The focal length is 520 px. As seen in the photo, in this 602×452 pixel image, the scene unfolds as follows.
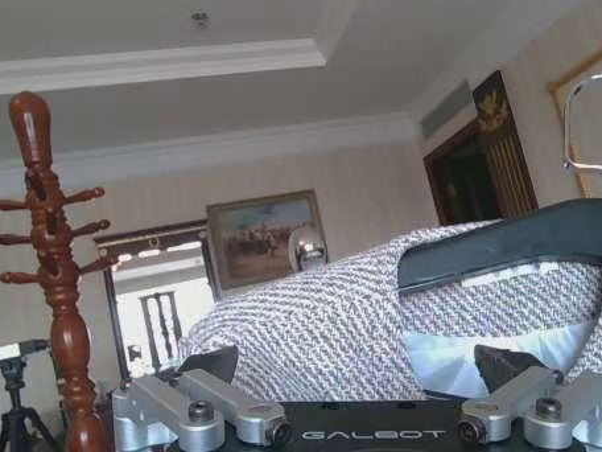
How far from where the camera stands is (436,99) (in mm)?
3818

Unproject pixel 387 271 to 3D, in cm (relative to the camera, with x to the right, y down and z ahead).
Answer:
(4.6, 2.4, 27.2)

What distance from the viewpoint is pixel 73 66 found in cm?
275.3

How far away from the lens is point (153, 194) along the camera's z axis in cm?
372.5

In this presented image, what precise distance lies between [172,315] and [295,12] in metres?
2.061

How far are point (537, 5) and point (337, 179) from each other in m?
1.848

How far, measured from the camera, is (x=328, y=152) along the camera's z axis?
406.8 centimetres

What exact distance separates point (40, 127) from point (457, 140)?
2.961m

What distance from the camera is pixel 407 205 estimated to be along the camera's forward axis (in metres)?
4.119

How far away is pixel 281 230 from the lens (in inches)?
151.48

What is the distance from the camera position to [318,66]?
10.277ft

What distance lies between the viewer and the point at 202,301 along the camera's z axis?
358.4cm

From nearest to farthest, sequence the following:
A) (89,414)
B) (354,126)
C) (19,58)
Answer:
(89,414) → (19,58) → (354,126)

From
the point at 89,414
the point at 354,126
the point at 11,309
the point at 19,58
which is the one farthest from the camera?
the point at 354,126

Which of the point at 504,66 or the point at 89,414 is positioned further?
the point at 504,66

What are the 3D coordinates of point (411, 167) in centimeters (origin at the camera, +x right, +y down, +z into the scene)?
(89.8, -47.4, 419.2)

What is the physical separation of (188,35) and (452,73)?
1802mm

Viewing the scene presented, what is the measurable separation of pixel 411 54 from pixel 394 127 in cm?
102.8

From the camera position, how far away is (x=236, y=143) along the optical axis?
3.927m

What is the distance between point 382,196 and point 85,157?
2.181 meters

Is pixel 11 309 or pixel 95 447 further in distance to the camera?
pixel 11 309

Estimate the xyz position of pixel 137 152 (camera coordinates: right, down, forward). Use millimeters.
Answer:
(-1147, -516, 3759)
